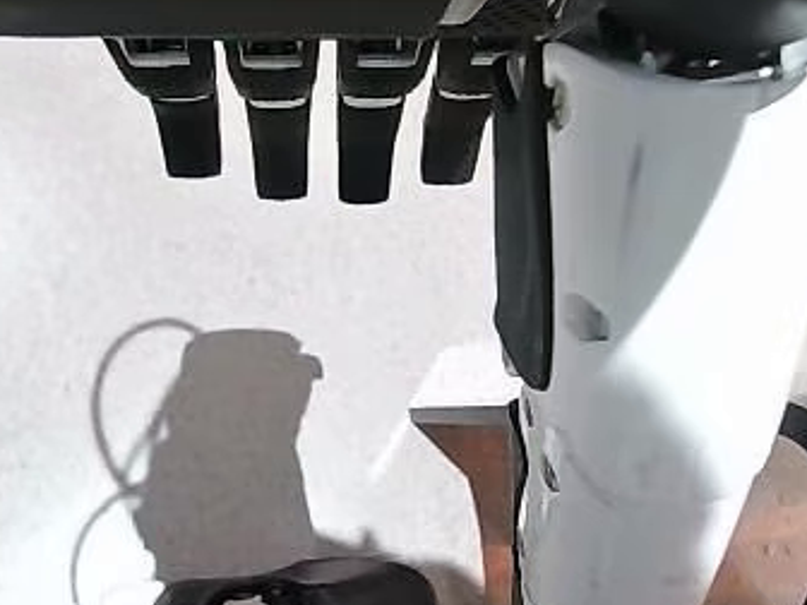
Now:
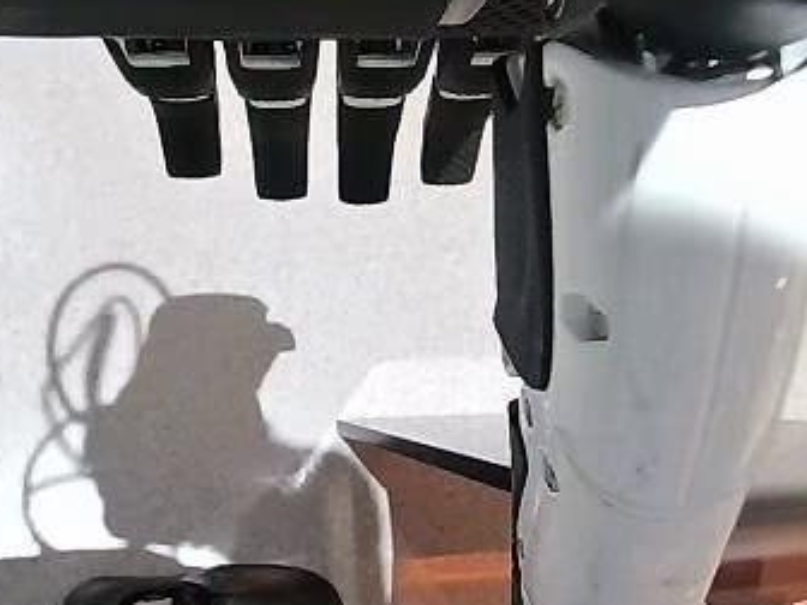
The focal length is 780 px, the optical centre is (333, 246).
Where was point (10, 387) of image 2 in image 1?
[79, 393]
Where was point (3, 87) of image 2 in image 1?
[50, 103]
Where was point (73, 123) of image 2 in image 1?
[120, 133]
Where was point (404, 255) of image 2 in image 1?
[461, 239]
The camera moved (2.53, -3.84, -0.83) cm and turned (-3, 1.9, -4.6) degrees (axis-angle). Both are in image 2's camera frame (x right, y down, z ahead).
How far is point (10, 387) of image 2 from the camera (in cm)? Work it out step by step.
Match in image 1: (79, 393)
Lens distortion: small
Corrected for the turn = (79, 393) rotated by (3, -1.9, 4.6) degrees = (43, 331)
Shift in y = 331 − 387 = -56 px
Pixels from centre = 331 − 246 = 85 px
Depth = (focal length × move down − pixels from centre × move ahead) ÷ shift = (780 × (-3.84) − 85 × (-0.83)) ÷ (-56) = (-2995.2 − (-70.55)) ÷ (-56) = -2924.65 ÷ (-56) = 52.2 cm
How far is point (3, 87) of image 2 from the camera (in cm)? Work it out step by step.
Match in image 1: (50, 103)
Lens distortion: small
Corrected for the turn = (50, 103) rotated by (3, -1.9, 4.6) degrees = (31, 34)
Shift in y = 34 − 87 = -53 px
Pixels from centre = 34 − 246 = -212 px
Depth = (focal length × move down − pixels from centre × move ahead) ÷ shift = (780 × (-3.84) − (-212) × (-0.83)) ÷ (-53) = (-2995.2 − 175.96) ÷ (-53) = -3171.16 ÷ (-53) = 59.8 cm
